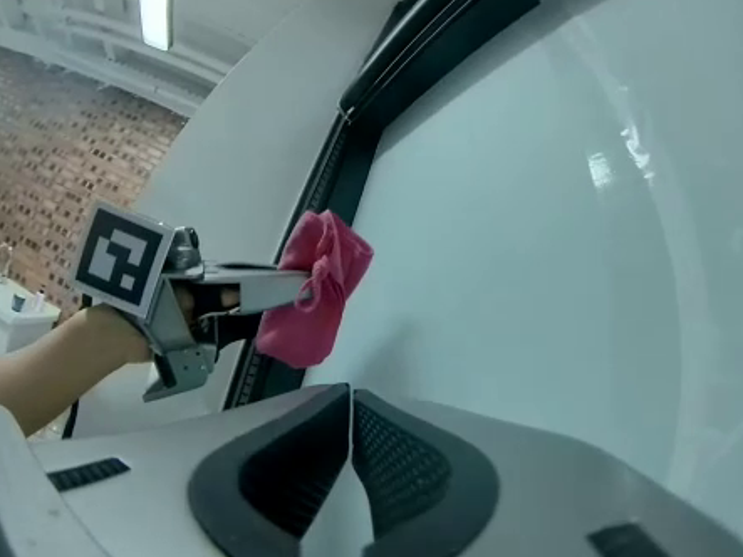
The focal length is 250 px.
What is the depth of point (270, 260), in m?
0.466
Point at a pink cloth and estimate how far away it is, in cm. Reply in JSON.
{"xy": [297, 334], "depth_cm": 22.1}
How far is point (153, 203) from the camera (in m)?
0.375
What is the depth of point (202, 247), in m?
0.409
